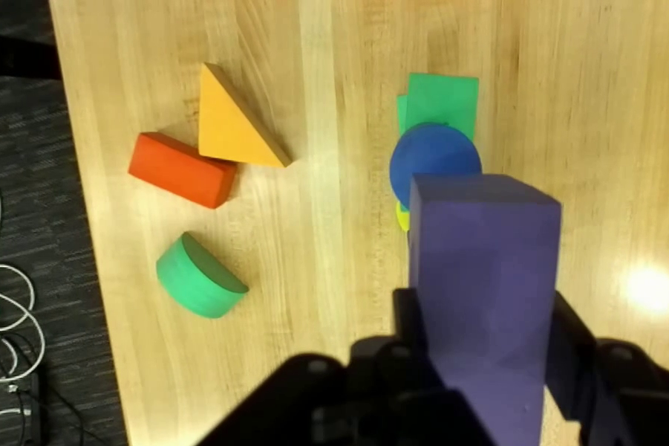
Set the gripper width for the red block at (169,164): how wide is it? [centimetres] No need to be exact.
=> 4cm
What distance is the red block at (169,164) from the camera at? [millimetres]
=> 449mm
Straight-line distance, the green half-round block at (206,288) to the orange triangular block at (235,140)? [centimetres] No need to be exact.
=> 13cm
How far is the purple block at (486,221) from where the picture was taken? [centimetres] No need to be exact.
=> 15cm
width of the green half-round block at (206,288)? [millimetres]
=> 50mm
